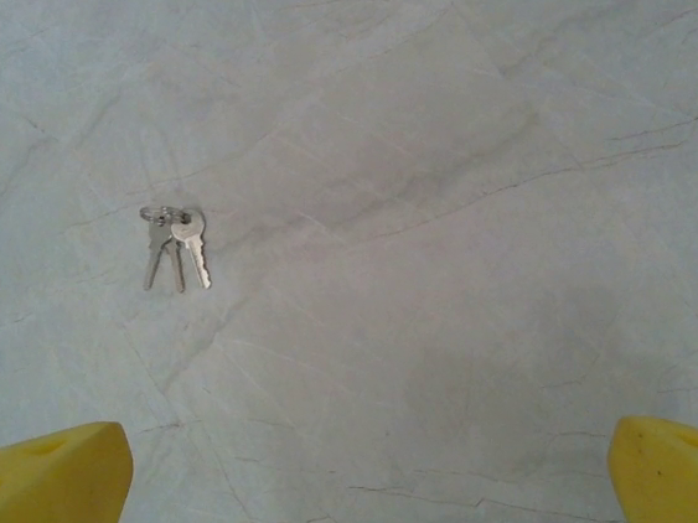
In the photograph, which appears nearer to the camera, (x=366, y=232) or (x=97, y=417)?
(x=366, y=232)

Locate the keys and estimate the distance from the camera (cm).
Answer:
[174, 246], 23.8 cm

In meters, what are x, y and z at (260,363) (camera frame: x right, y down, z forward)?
(-0.038, 0.044, 0.211)

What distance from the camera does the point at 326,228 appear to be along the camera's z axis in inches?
8.08

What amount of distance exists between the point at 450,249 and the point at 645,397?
8.0cm

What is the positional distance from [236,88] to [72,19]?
0.14 metres

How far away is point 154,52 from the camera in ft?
0.84

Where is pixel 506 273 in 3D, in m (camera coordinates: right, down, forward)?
(0.057, 0.004, 0.174)

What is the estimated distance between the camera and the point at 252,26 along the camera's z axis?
23.3 cm

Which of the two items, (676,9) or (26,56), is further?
(26,56)

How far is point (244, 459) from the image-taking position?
0.21m

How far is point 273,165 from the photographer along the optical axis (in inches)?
8.63

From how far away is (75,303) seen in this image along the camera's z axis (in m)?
0.26

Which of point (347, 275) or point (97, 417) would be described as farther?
point (97, 417)

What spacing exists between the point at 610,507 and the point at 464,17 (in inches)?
7.24

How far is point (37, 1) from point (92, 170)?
0.13 metres

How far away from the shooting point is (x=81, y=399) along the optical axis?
25.2 centimetres

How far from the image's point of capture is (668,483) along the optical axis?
7.5 centimetres
